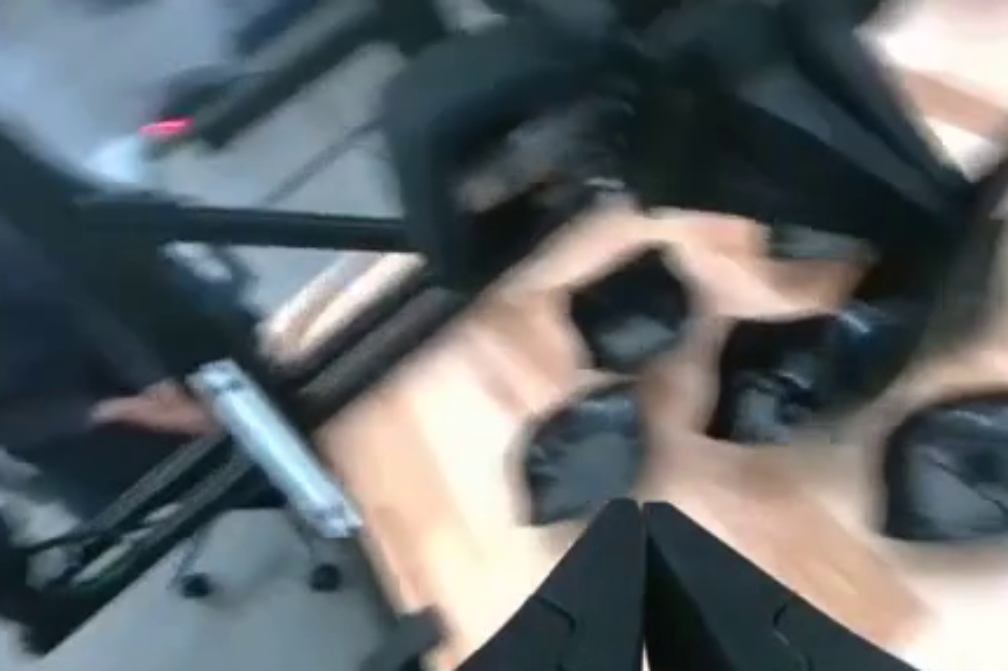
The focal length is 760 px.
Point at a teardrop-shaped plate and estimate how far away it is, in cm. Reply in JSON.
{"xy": [585, 440], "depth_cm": 48.2}
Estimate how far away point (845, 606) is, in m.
0.39
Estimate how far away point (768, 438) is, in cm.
43.7
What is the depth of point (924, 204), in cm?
16.2
